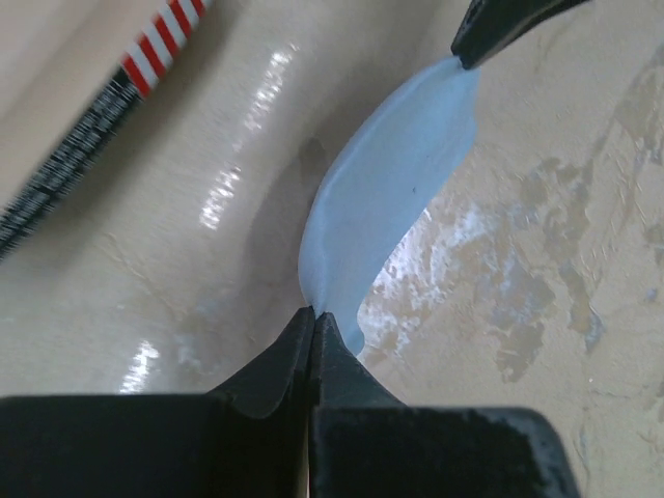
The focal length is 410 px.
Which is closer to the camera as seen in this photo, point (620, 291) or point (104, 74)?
point (104, 74)

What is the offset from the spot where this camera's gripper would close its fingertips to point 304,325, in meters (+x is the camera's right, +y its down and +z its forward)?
(-0.002, -0.002, -0.026)

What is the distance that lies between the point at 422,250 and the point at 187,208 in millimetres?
115

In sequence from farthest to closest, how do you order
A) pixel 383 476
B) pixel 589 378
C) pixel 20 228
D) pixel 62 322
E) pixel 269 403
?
1. pixel 589 378
2. pixel 62 322
3. pixel 20 228
4. pixel 269 403
5. pixel 383 476

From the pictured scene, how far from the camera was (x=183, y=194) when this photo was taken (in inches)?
6.97

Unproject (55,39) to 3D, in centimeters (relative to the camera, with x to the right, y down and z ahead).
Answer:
(-11.6, -8.7, 16.3)

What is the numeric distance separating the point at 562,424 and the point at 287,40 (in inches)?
10.02

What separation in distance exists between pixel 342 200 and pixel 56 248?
0.120 m

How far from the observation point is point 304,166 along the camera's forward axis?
19.0 centimetres

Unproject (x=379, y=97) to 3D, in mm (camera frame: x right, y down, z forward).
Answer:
(20, -76, 199)

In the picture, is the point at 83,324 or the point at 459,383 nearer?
the point at 83,324

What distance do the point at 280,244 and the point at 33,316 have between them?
4.15 inches

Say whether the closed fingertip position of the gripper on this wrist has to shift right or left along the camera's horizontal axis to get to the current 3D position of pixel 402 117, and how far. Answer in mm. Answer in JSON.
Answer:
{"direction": "right", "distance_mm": 34}

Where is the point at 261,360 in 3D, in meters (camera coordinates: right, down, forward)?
(-0.018, 0.025, 0.095)

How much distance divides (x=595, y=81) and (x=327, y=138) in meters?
0.165

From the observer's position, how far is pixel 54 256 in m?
0.165

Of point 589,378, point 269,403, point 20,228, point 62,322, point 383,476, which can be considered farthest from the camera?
point 589,378

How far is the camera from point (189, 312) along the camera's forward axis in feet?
0.587

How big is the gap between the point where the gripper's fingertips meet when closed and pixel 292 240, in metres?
0.053

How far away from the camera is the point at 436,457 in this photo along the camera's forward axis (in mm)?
31

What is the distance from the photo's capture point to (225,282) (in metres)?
0.183

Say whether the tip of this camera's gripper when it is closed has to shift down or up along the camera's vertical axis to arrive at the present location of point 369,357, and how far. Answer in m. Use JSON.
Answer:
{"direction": "down", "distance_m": 0.028}

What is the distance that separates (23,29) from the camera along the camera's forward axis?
0.161 meters

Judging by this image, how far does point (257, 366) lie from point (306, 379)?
0.013 m

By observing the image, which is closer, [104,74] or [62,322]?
[104,74]

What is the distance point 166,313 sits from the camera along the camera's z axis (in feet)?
0.579

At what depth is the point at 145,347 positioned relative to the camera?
6.88 inches
